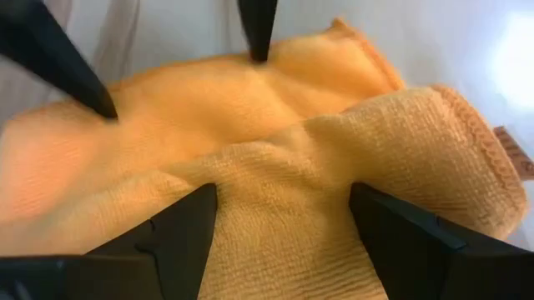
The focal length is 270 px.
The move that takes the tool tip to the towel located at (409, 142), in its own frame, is 3.9 centimetres to the right, 2.5 centimetres up and 0.6 centimetres back.
